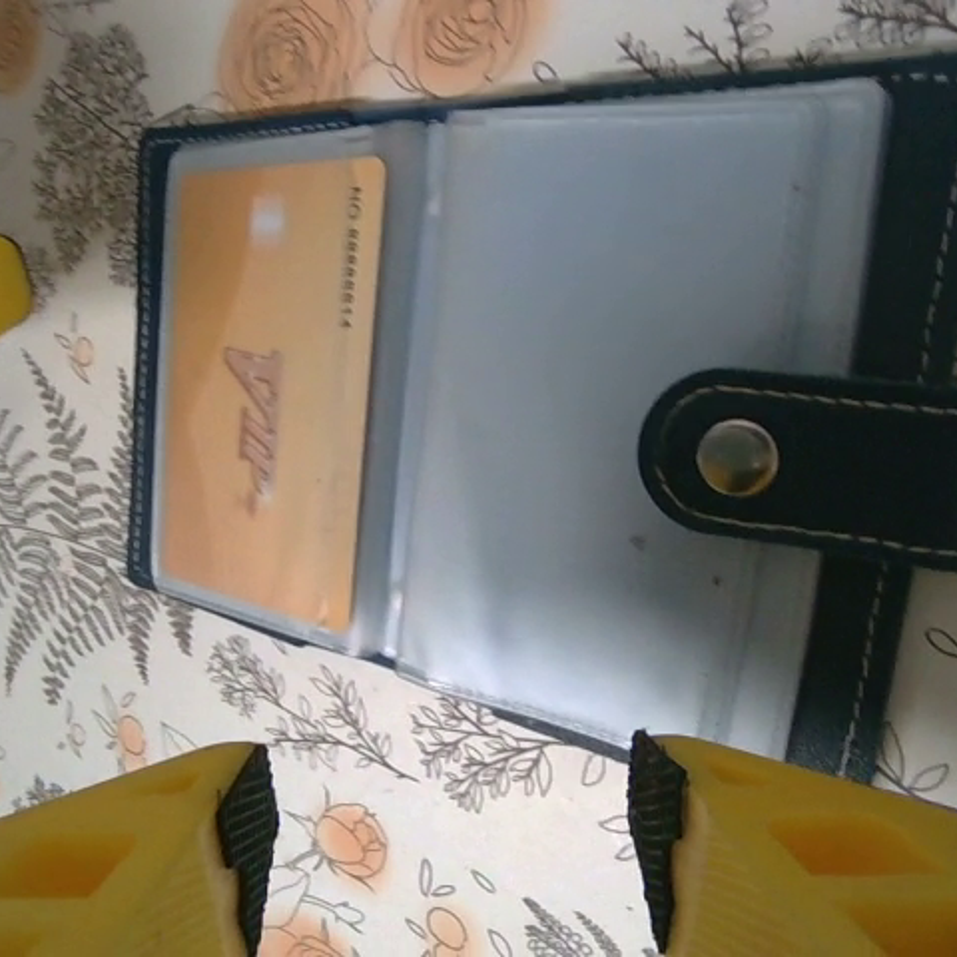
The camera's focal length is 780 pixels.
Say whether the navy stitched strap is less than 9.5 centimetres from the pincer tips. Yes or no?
yes
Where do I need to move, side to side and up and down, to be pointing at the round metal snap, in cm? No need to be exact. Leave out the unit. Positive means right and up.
(+4, +3)
